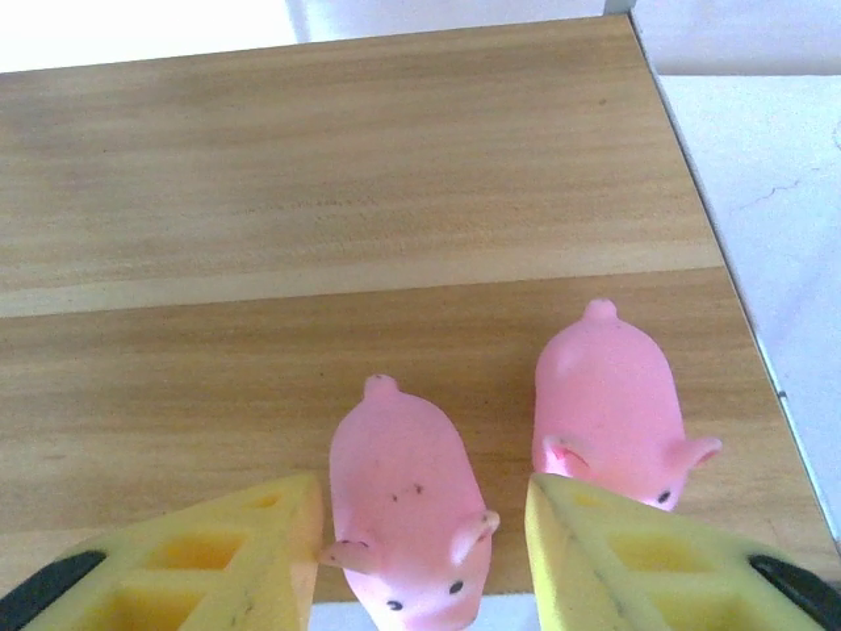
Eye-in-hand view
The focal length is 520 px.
Operator: Imagine someone sliding the wooden board @ 243,233 over to the pink pig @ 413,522. Right or left, in the image?
Robot: Right
Operator: Tell me whether the pink pig has to head closer to the camera or farther from the camera to reach the wooden board @ 243,233.
Robot: Farther
Operator: Which direction on screen, down or up, brings the wooden board @ 243,233 to the pink pig?
Robot: Down
